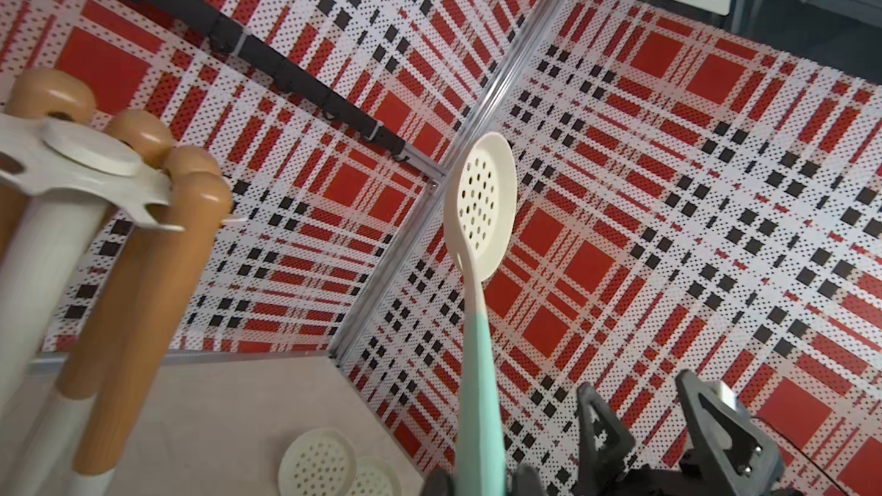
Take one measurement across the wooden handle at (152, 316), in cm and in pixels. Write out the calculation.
Real size ≈ 12.5 cm
Edge pixels: (90, 475), (210, 173)
Apparent size = sqrt((210 - 90)^2 + (475 - 173)^2) = 325 px
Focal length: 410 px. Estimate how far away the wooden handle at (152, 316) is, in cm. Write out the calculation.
Depth = focal length * real size / apparent size = 410 * 12.5 / 325 = 15.8 cm
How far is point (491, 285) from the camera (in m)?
0.842
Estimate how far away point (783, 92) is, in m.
0.667
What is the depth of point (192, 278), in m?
0.161
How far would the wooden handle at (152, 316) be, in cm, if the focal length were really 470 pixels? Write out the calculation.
Depth = focal length * real size / apparent size = 470 * 12.5 / 325 = 18.1 cm
